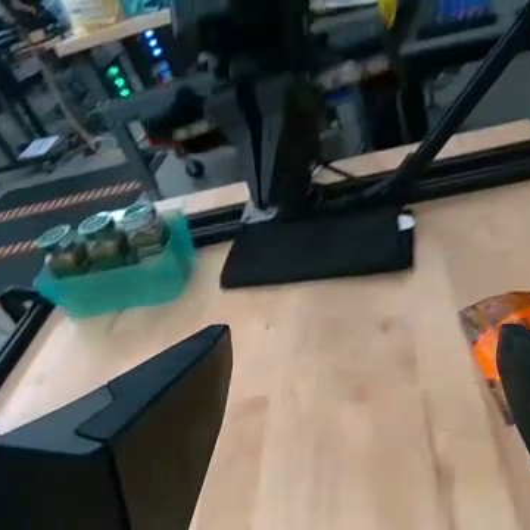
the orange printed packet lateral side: Right
